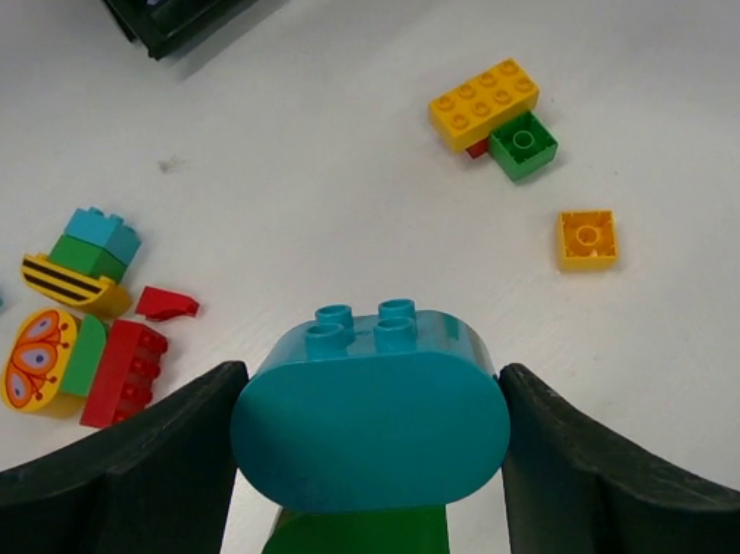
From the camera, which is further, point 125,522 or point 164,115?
point 164,115

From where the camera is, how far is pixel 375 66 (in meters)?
0.426

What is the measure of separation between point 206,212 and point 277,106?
9.4cm

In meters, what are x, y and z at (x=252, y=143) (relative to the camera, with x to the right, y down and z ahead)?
(-0.083, -0.094, 0.413)

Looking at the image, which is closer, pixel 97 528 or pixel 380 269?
pixel 97 528

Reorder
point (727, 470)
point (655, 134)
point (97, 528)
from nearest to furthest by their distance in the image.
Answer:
1. point (97, 528)
2. point (727, 470)
3. point (655, 134)

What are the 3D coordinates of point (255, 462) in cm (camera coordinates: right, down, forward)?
(-2.5, 4.1, 12.6)

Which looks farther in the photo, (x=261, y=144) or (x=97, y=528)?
(x=261, y=144)

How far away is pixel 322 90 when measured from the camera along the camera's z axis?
423mm

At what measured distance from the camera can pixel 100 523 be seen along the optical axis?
0.241 feet

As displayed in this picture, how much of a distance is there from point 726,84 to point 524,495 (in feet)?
1.287

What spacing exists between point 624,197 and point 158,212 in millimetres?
311

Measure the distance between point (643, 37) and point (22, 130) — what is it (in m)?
0.459

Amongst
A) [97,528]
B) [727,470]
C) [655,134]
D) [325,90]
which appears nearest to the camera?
[97,528]

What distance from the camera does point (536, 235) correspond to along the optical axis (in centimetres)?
36.4

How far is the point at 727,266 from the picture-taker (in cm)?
34.3

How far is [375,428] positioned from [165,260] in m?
0.301

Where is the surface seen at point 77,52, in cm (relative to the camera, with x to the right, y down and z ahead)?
(-22.9, -17.5, 46.3)

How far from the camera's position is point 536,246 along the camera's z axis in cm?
36.1

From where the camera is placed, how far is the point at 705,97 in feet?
1.270

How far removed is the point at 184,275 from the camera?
14.98 inches

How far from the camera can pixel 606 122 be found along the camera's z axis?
388 mm
